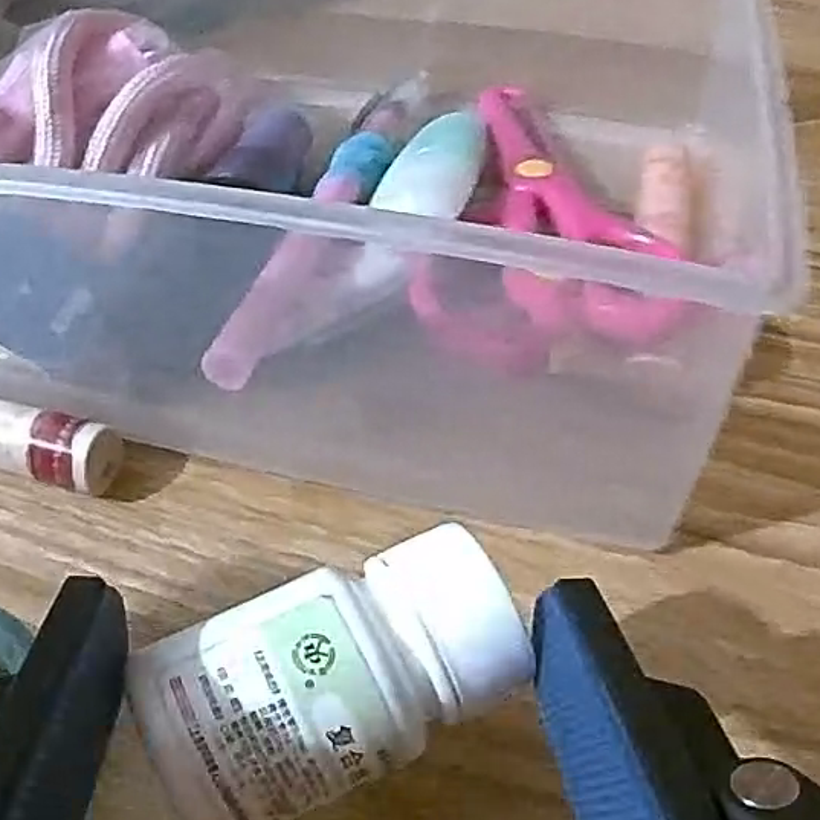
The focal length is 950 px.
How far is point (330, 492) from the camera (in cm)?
19.2
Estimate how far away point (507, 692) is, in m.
0.114
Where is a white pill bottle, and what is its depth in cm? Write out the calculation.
Position in the image: (319, 683)
Opposite edges: (155, 764), (512, 596)
Apparent size = sqrt((512 - 155)^2 + (764 - 596)^2) = 395 px
Actual size: about 4.8 cm
Distance from the camera = focal length * actual size / apparent size = 950 * 4.8 / 395 = 11.5 cm
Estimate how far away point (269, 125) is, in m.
0.247
